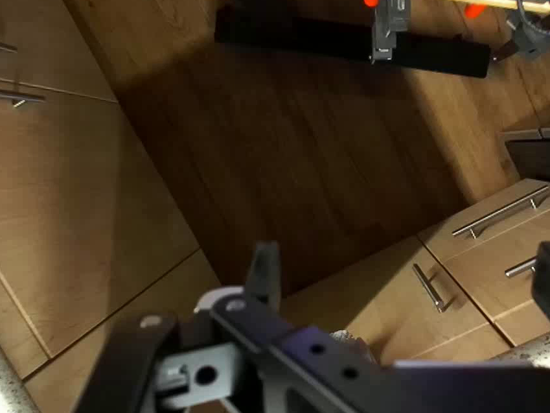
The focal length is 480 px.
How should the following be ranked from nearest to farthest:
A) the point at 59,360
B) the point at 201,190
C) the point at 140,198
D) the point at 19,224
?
the point at 59,360 → the point at 19,224 → the point at 140,198 → the point at 201,190

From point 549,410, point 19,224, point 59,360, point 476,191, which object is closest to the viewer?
point 549,410

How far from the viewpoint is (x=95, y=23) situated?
49.28 inches

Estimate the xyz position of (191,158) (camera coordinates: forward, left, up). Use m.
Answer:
(1.261, 0.213, 0.124)

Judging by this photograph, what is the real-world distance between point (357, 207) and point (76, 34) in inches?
31.71

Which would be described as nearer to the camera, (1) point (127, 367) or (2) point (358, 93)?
(1) point (127, 367)

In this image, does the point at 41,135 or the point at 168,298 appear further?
the point at 168,298

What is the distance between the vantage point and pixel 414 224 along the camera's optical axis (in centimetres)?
120.6

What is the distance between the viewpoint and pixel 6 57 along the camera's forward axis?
844mm

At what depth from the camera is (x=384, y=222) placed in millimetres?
1217

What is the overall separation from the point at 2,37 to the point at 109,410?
0.950m

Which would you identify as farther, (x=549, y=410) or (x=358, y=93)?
(x=358, y=93)

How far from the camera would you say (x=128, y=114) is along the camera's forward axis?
4.159 ft

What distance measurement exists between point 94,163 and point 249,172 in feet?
1.315

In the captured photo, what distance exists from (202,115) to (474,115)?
0.689 metres

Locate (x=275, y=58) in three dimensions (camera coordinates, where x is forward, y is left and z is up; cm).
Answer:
(120.7, -0.4, 37.3)

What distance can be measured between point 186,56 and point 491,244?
2.818ft

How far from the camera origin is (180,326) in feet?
0.383

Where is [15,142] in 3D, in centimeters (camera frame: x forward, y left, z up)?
(75.3, 38.5, 9.5)

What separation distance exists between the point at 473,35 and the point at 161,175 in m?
0.859

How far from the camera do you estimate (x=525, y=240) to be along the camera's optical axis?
0.759 meters

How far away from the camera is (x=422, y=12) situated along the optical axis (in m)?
1.143

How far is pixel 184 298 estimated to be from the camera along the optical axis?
3.410 feet
